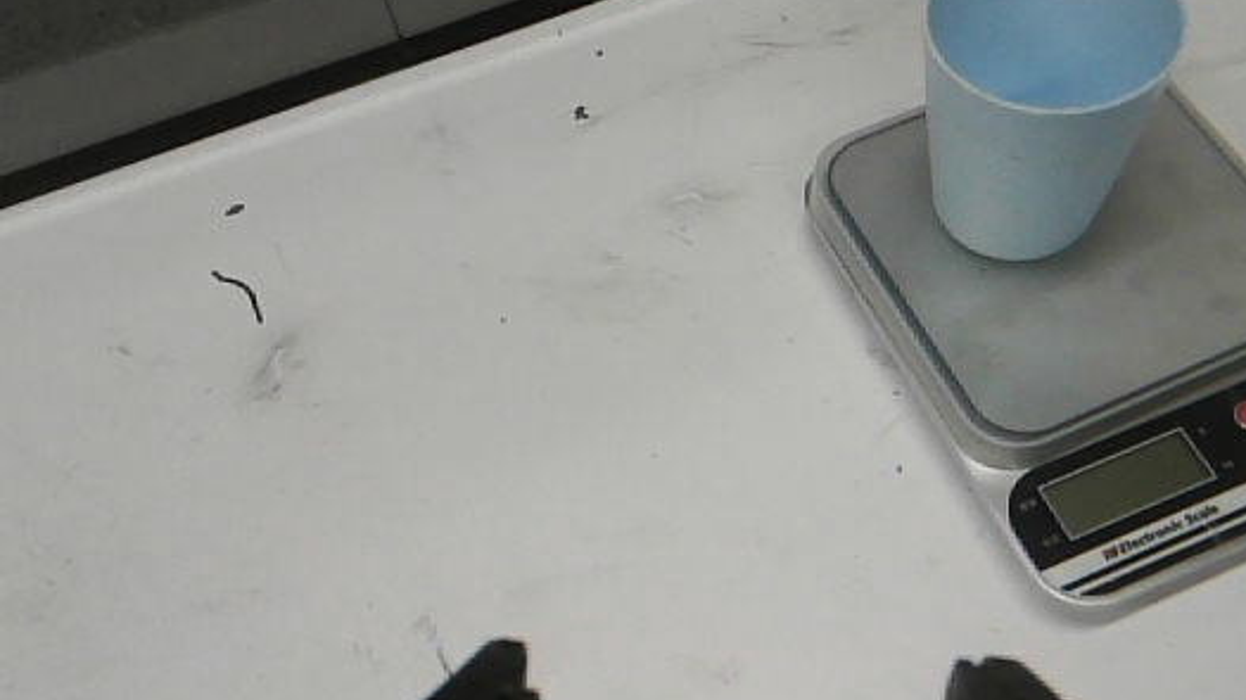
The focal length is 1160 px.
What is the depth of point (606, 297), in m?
0.451
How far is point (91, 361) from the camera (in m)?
0.446
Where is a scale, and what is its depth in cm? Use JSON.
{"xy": [1157, 397], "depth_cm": 38.1}
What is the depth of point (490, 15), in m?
0.523
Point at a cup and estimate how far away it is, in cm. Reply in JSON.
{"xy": [1052, 41], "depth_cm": 37.9}
